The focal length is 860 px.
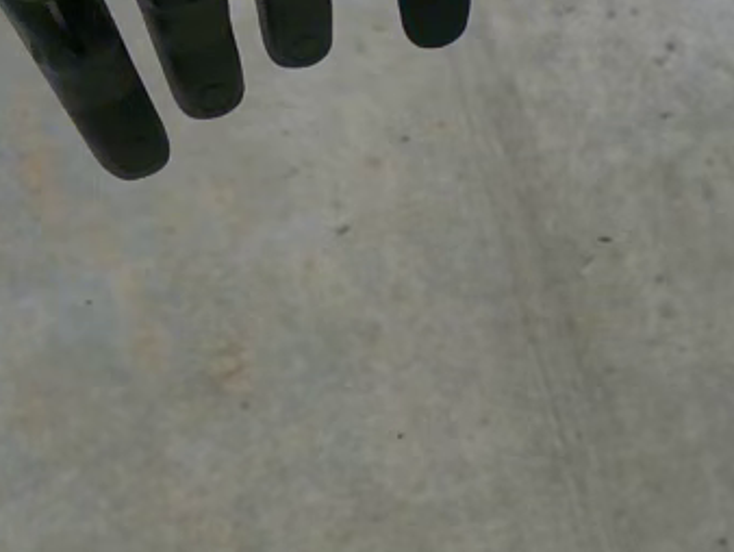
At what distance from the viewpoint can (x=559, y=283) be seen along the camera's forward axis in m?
0.701

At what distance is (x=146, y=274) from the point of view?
2.235 feet

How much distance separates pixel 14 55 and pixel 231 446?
0.345 metres

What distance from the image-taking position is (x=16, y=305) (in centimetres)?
67.1

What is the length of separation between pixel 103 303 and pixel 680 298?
0.468 metres

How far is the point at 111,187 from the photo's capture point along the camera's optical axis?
27.23 inches

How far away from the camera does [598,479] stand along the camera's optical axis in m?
0.674

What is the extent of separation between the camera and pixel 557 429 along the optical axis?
26.75 inches

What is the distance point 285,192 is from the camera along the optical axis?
27.55 inches

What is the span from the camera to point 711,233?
0.717m

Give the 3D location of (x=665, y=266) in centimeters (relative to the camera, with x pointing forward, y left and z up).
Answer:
(70.9, -25.5, 0.9)

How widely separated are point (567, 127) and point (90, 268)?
1.319ft

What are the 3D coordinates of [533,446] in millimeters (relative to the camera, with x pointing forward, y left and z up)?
(676, -135, -139)

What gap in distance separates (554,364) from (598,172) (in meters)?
0.168

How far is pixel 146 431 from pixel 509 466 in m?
0.283

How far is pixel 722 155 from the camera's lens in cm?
73.0

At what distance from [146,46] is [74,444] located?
313 mm

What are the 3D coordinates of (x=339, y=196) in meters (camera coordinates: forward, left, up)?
(0.702, 0.020, 0.062)
